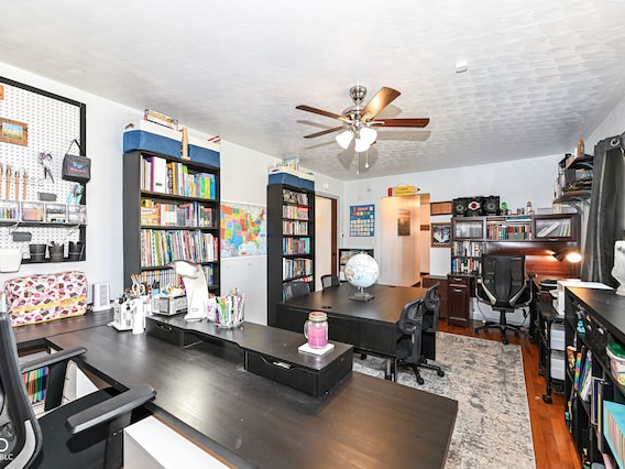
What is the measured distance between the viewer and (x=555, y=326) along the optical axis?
101 inches

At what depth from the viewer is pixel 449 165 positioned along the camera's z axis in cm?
504

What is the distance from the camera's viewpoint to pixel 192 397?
3.70 ft

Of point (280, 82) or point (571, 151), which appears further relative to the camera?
point (571, 151)

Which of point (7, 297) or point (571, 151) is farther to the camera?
point (571, 151)

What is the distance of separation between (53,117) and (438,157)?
4443 millimetres

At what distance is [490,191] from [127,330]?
5200mm

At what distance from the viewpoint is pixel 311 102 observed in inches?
108

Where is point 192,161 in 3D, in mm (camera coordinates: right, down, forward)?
(-1204, -734, 3093)

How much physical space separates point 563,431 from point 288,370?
226 cm

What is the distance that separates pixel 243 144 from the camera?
4038 millimetres

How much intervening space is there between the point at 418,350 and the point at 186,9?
9.45 feet

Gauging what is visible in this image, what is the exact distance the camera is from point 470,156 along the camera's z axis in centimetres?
451

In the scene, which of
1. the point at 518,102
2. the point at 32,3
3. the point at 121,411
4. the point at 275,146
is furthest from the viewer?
the point at 275,146

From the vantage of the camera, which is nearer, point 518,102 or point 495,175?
point 518,102

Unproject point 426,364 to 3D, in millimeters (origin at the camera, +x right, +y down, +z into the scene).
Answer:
(1146, 1309, 3085)

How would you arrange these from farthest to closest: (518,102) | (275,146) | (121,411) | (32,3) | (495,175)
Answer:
(495,175) → (275,146) → (518,102) → (32,3) → (121,411)

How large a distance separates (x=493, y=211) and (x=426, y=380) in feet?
10.2

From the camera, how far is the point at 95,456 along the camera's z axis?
1144 millimetres

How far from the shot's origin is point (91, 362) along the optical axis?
144 cm

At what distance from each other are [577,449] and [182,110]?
4.00 meters

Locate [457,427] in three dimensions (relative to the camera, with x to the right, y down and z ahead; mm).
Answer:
(1044, 1390, 2211)

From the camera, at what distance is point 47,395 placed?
4.78ft
